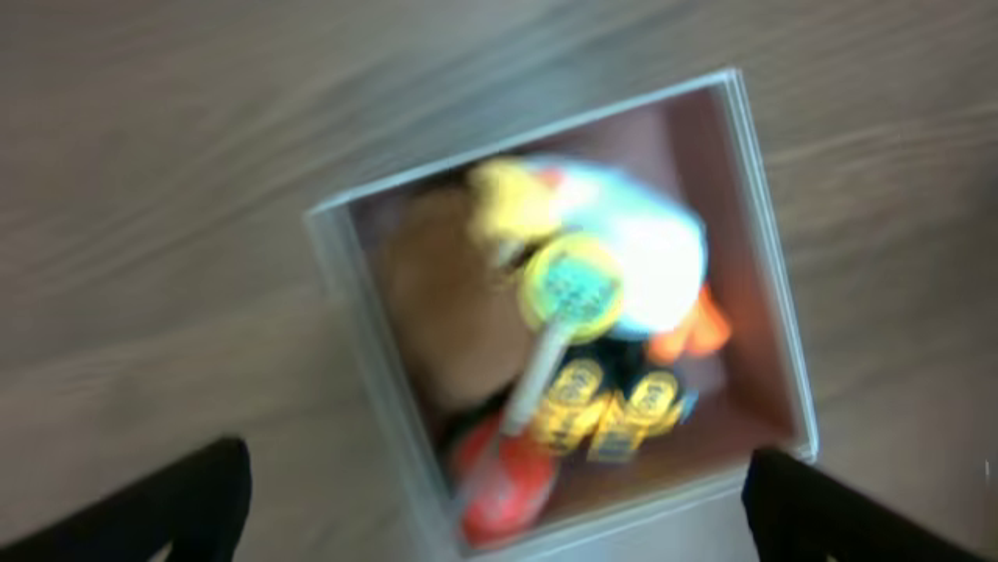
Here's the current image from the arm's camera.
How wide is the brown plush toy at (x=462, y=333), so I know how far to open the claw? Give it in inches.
2.0 in
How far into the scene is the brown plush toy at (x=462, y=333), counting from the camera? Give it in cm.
24.1 cm
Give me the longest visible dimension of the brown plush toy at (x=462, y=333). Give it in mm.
105 mm
